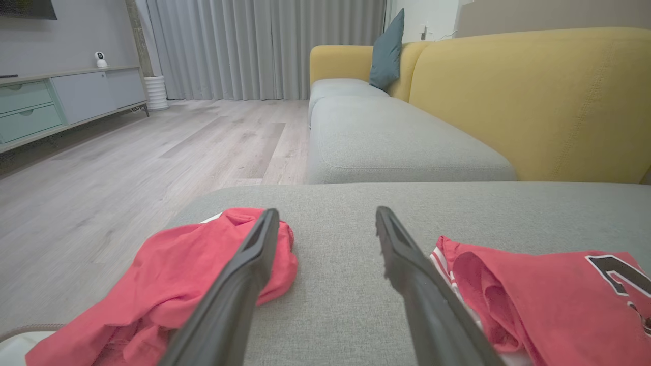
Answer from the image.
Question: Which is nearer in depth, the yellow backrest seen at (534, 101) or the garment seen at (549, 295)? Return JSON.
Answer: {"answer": "garment"}

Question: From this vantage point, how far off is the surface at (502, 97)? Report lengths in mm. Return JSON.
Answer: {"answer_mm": 771}

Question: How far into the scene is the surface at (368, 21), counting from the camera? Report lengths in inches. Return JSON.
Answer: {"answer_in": 127.3}

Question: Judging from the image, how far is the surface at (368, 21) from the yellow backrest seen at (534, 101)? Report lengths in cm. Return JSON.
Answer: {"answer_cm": 329.0}

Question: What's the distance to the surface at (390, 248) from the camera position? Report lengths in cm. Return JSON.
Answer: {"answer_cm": 8.2}

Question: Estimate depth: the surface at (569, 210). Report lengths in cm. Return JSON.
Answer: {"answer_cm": 37.2}

